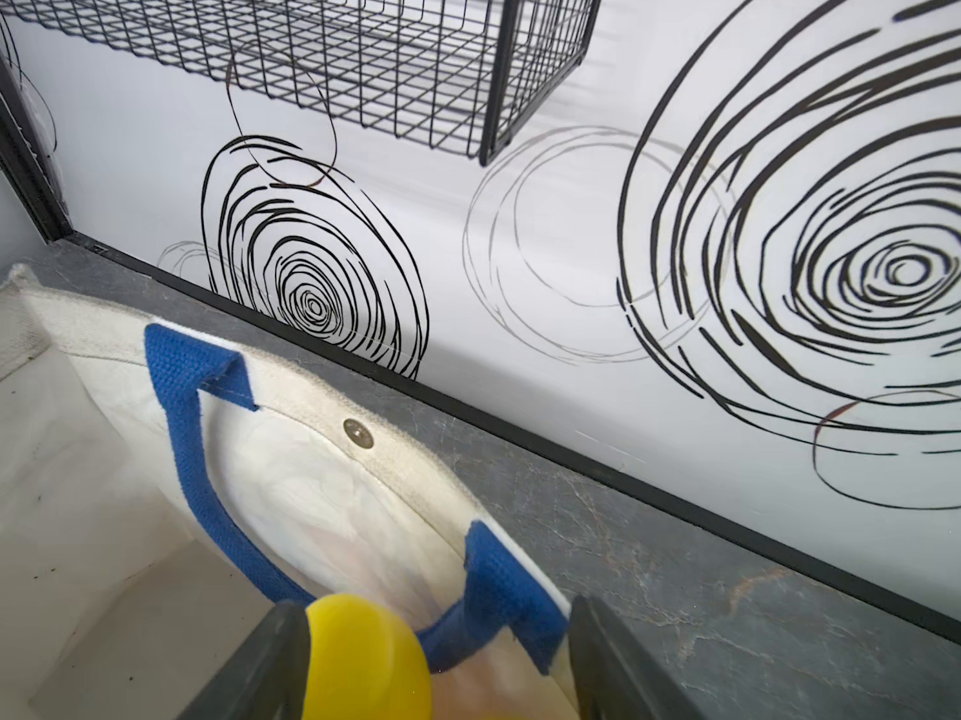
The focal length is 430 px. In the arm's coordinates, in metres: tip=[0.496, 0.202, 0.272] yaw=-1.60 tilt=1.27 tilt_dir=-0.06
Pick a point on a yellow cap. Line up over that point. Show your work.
Yellow cap: pixel (367, 691)
Going straight down, the gripper lands at: (430, 661)
Gap right in the image ≈ -0.015 m
Gap up in the image ≈ -0.009 m
Image right, in the arm's axes = (cos(yaw), sin(yaw)) = (cos(-1.60), sin(-1.60)) = (-0.029, -1.000)
Image up, in the arm's axes = (-sin(yaw), cos(yaw)) = (1.000, -0.029)
Move = gap right × image right + gap up × image up = -0.015 × (-0.029, -1.000) + (-0.009) × (1.000, -0.029) = (-0.009, 0.015) m
New position = tip + move = (0.496, 0.202) + (-0.009, 0.015) = (0.487, 0.217) m
Length of the move = √((-0.009)² + 0.015²) = 0.017 m
Lined up before the move (within 0.02 m)? 0.017 < 0.02, so yes
